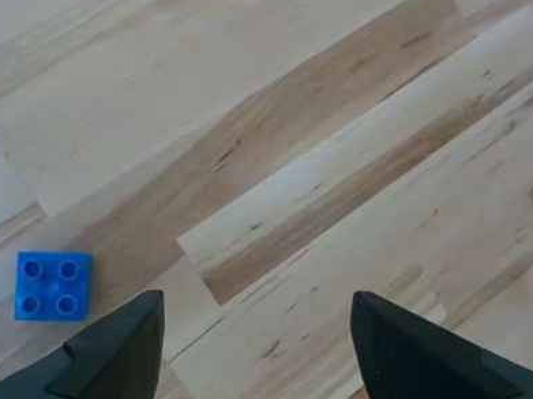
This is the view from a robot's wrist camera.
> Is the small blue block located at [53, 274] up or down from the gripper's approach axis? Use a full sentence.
To aim directly at the small blue block located at [53, 274], the end effector must shift, in its own frame, down.
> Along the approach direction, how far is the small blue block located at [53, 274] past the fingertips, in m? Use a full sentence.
Along the gripper's pointing direction, the small blue block located at [53, 274] lies ahead of the fingertips by 0.087 m.
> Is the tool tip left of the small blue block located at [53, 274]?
Nope
